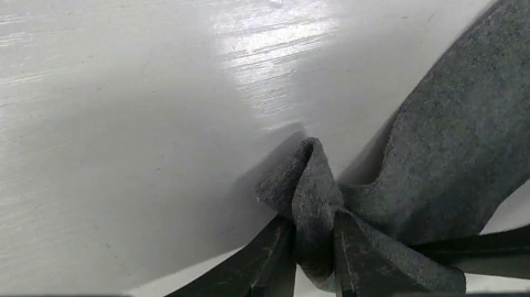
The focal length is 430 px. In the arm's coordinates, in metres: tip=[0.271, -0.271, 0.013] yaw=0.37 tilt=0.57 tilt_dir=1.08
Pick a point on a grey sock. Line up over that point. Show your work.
Grey sock: pixel (505, 100)
Where the gripper would land: (313, 219)
Error right in the image ≈ 0.081 m
Error up in the image ≈ 0.029 m
Image right, in the arm's axes = (cos(yaw), sin(yaw)) = (cos(0.37), sin(0.37)) = (0.932, 0.362)
Image up, in the arm's axes = (-sin(yaw), cos(yaw)) = (-0.362, 0.932)
Move = error right · image right + error up · image up = 0.081 · (0.932, 0.362) + 0.029 · (-0.362, 0.932) = (0.065, 0.056) m
Goal = tip + move = (0.271, -0.271) + (0.065, 0.056) = (0.336, -0.215) m
Distance to move = √(0.065² + 0.056²) = 0.086 m
Lined up already (within 0.02 m)? 0.086 ≥ 0.02, so no
